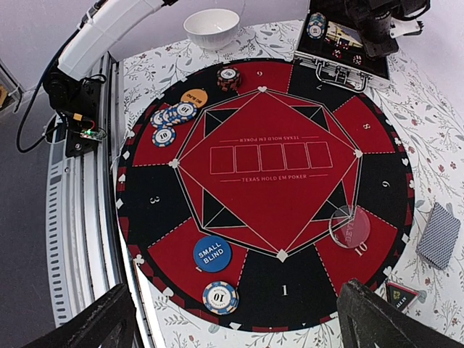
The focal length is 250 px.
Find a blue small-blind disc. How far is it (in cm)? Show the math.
Pixel: (212, 254)
Edges: (193, 254), (230, 254)
Size in the image = 230 - 193 = 37 px
Physical size: about 4.7 cm
Depth = focal length * physical size / size in the image = 250 * 4.7 / 37 = 31.8 cm
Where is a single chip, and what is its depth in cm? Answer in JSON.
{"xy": [221, 297], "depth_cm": 26.8}
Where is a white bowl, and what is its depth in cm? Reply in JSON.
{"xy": [211, 27], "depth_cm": 48.0}
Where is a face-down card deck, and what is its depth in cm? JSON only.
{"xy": [438, 235], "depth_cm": 26.9}
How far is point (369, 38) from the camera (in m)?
0.360
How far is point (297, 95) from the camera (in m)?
0.420
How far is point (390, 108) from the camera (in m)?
0.405
